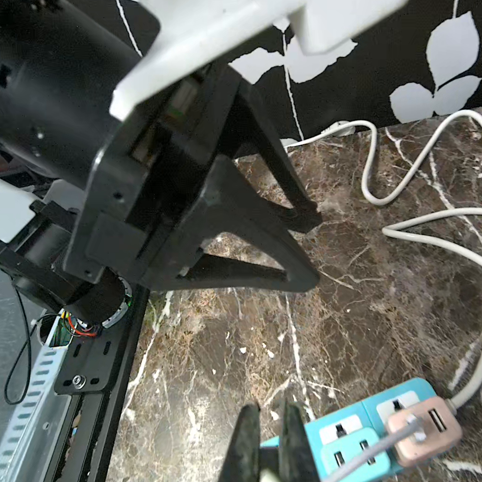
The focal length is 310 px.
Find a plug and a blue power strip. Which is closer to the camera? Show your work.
Plug: at (439, 434), depth ~ 19.4 cm
Blue power strip: at (355, 416), depth ~ 25.0 cm
Comparison: 19.4 < 25.0
Answer: plug
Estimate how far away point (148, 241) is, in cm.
11.7
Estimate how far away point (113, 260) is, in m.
0.11
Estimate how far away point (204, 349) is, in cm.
34.5
